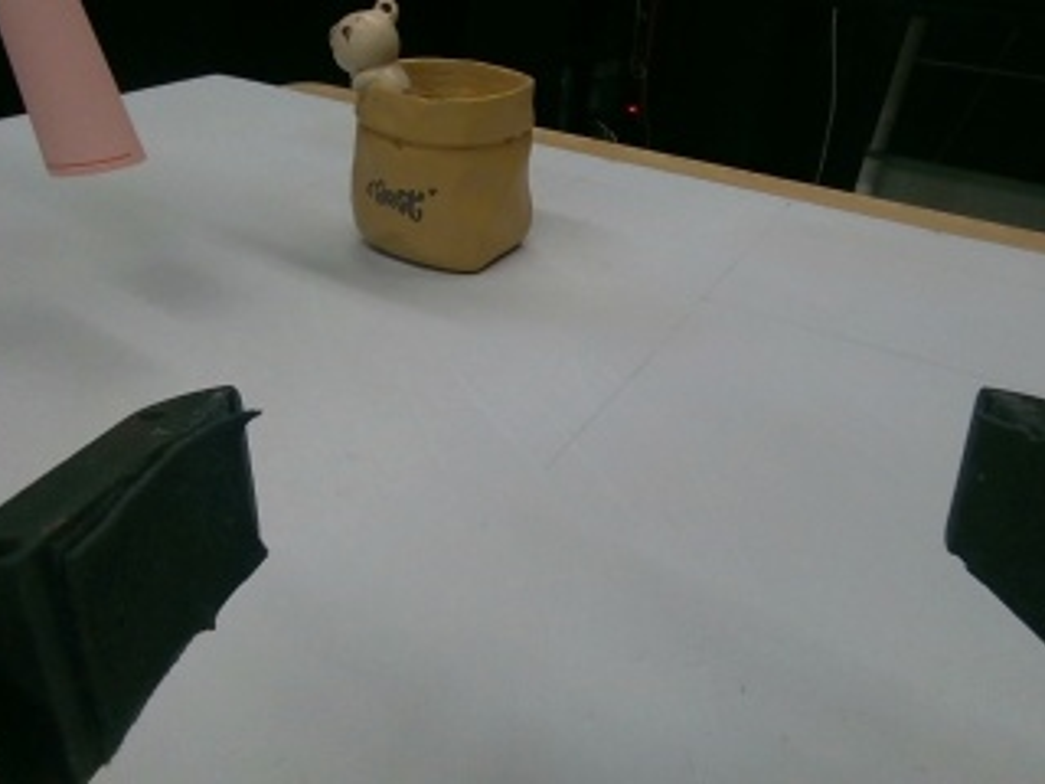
Input: Tell me how wide the tan pot at (442,138) is.
(A) 3.0 inches (B) 1.7 inches
Output: A
Input: From the camera, how far is the tan pot at (442,138)?
(A) 11.3 inches (B) 23.6 inches
Output: A
Input: How far does the camera sit from the pink handle at (83,125)?
(A) 5.1 inches (B) 9.4 inches
Output: B
